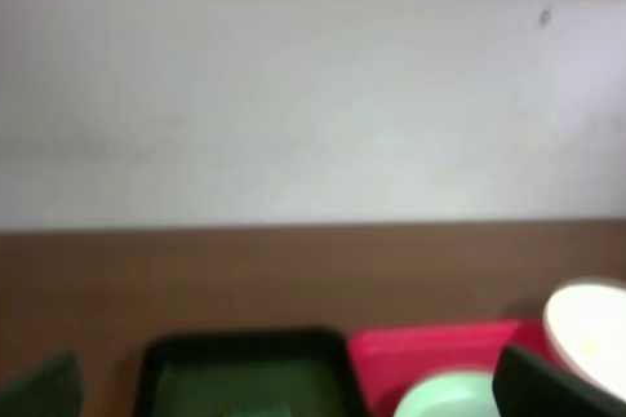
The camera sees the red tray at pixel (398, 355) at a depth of 441 millimeters.
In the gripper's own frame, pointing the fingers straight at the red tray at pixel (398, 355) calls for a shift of 113 millimeters right and 249 millimeters down.
